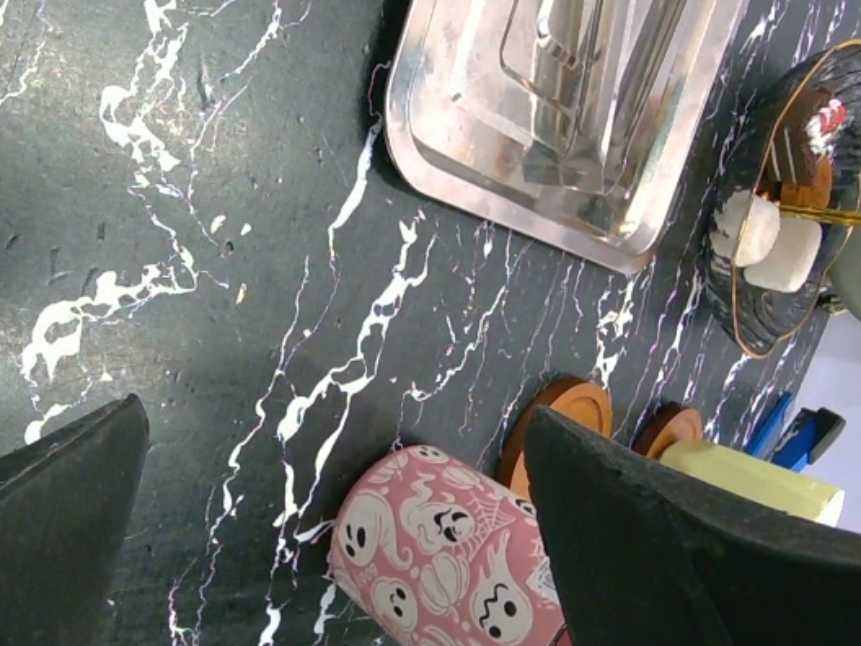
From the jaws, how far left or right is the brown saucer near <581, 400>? right by 6.1 inches
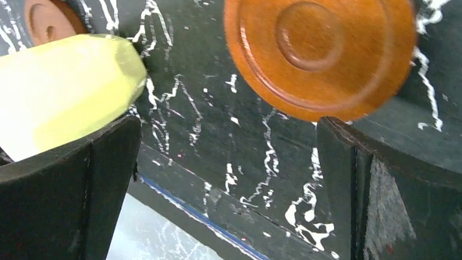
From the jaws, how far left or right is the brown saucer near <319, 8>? right by 1.9 inches
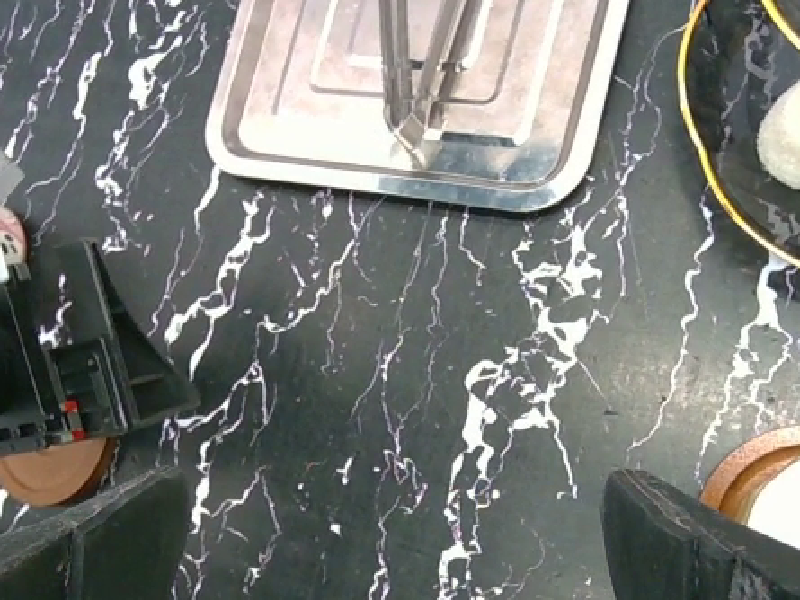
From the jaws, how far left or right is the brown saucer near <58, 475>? left by 9.6 inches
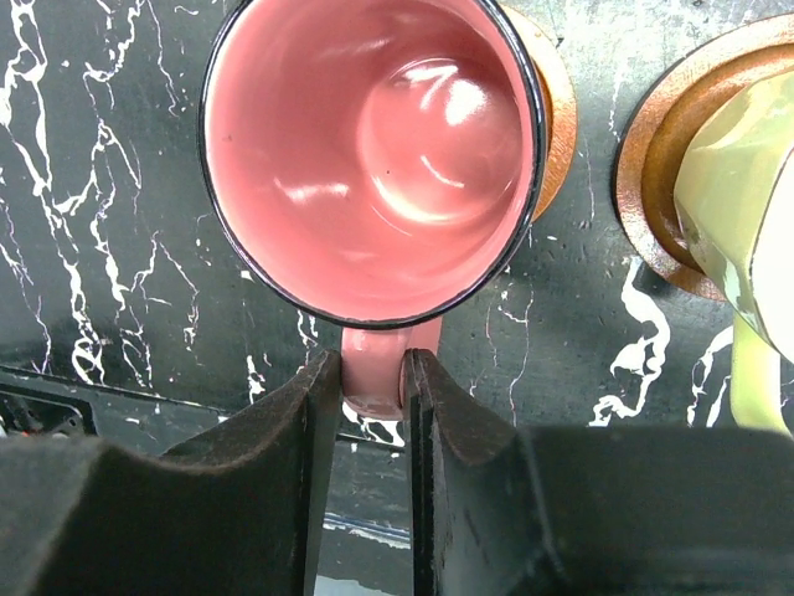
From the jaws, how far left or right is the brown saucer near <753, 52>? right by 5.6 inches
